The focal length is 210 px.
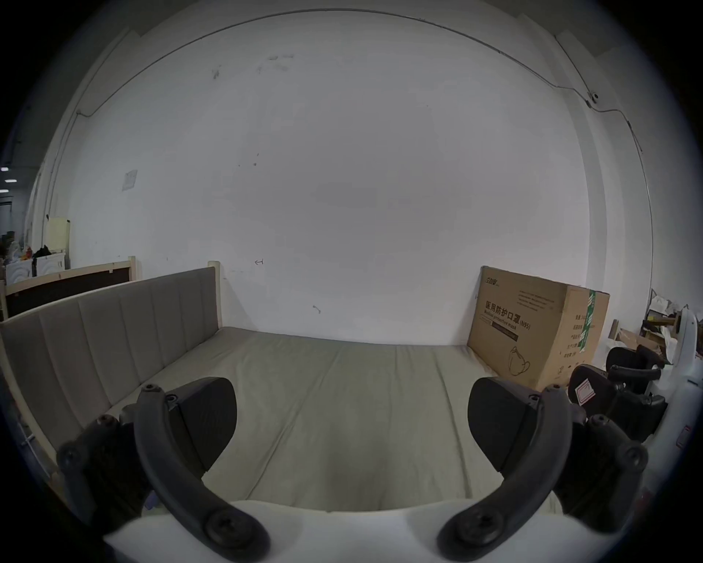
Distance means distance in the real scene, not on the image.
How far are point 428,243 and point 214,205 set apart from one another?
1219mm

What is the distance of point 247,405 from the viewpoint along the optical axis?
0.524 m

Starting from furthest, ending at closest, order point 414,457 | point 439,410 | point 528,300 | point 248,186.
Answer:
1. point 248,186
2. point 528,300
3. point 439,410
4. point 414,457

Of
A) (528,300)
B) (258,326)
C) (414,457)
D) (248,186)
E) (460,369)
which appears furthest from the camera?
(258,326)

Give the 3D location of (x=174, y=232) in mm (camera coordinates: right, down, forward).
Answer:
(-1136, -317, 992)

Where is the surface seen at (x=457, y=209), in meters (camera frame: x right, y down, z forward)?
(0.580, -0.403, 1.006)

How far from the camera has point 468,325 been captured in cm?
111.8

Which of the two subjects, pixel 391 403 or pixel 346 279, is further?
pixel 346 279

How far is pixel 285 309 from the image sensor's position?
1081mm

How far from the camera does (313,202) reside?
994mm

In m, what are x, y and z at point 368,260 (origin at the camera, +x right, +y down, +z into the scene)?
(0.086, -0.114, 1.048)

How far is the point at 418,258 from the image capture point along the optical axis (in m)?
1.051

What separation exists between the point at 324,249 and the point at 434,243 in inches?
22.90

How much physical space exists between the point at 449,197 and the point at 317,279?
0.841m

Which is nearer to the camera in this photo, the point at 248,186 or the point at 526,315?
the point at 526,315

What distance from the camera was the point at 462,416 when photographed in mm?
539

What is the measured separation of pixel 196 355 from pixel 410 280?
111.1 cm

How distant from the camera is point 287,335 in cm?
109.4

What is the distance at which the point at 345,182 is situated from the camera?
98.0 centimetres

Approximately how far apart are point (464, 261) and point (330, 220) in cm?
76.3

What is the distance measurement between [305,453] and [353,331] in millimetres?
741

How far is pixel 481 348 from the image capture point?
979 mm

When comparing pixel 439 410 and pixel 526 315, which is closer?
pixel 439 410
